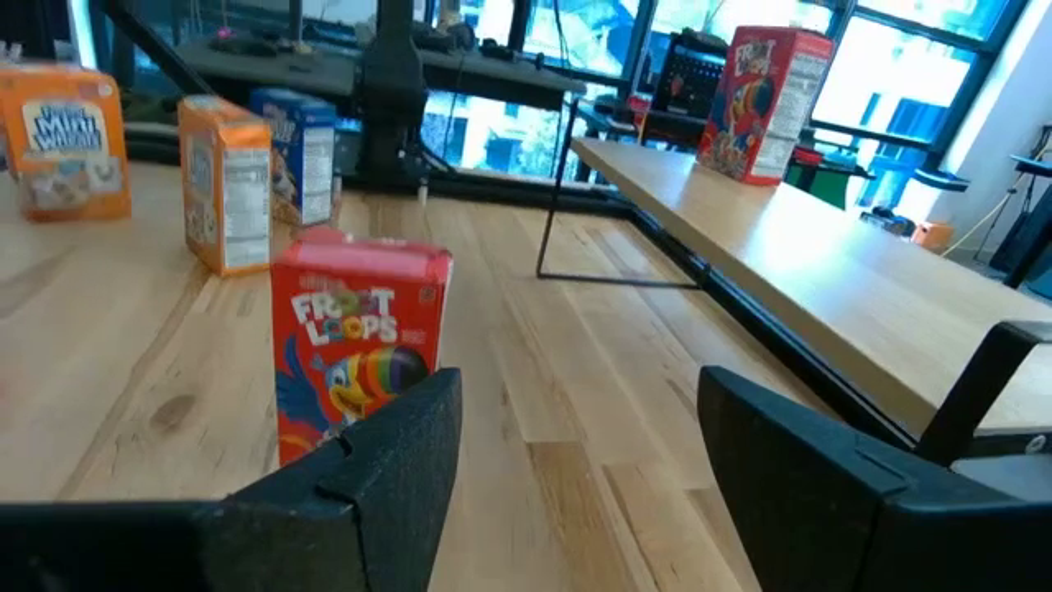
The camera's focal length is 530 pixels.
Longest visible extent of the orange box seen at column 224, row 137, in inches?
5.3
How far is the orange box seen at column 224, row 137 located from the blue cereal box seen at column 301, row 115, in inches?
5.2
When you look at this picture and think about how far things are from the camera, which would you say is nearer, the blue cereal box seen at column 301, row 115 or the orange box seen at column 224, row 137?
orange box
